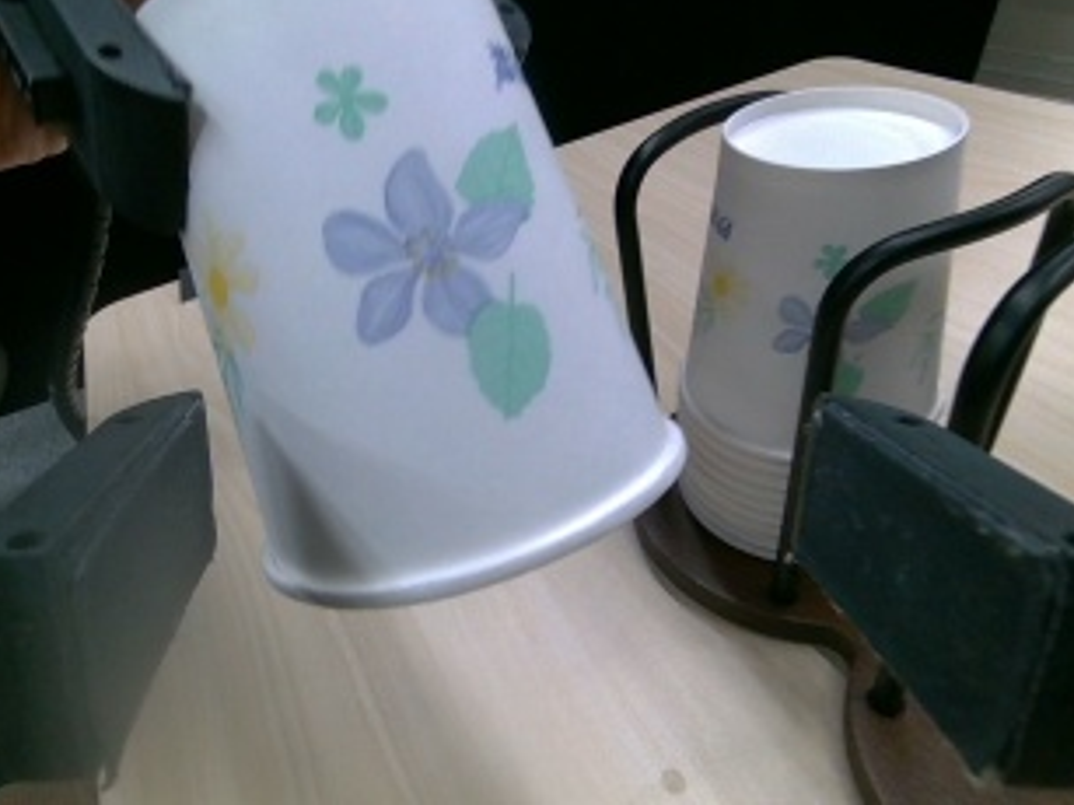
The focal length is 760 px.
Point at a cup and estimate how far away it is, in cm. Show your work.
Position in the image: (460, 439)
Edge pixels: (205, 310), (578, 216)
Apparent span = √((578 - 205)² + (310 - 216)²) = 385 px
Actual span ≈ 5.4 cm
Distance from the camera = focal length · actual span / apparent span = 760 · 5.4 / 385 = 10.7 cm
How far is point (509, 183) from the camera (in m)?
0.10
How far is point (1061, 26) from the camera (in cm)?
158.5
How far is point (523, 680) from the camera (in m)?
0.23
